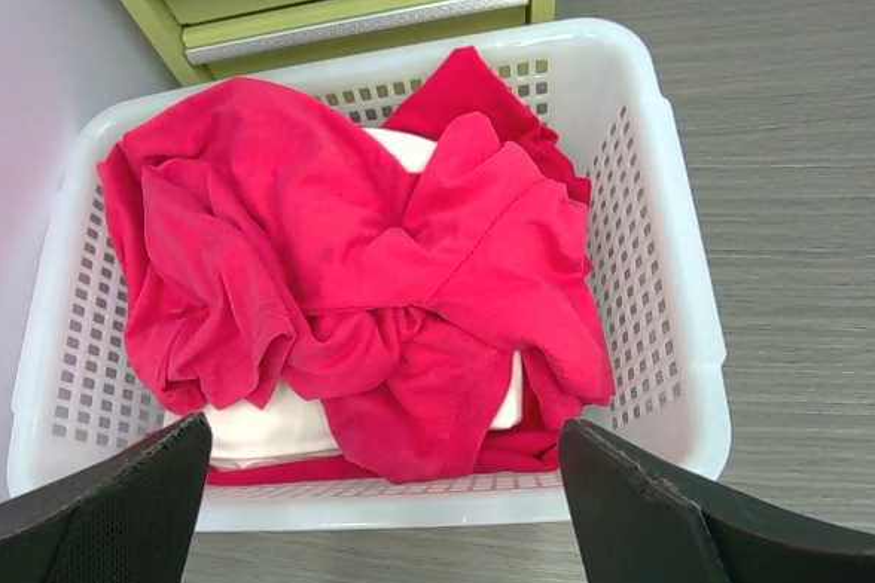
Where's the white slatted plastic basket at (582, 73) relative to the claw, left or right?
right
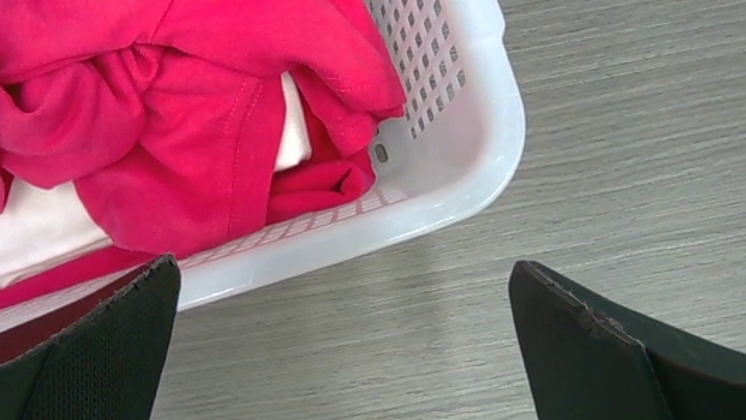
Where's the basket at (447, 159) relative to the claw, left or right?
right
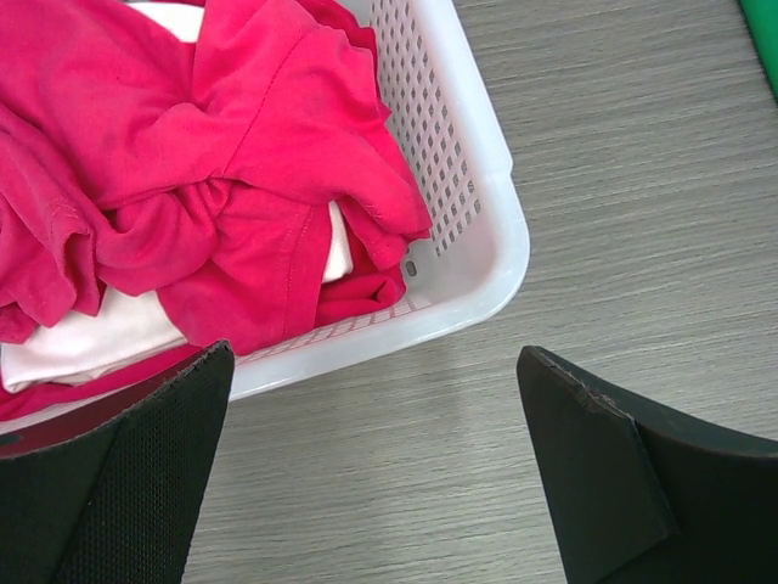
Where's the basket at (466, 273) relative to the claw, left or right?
right
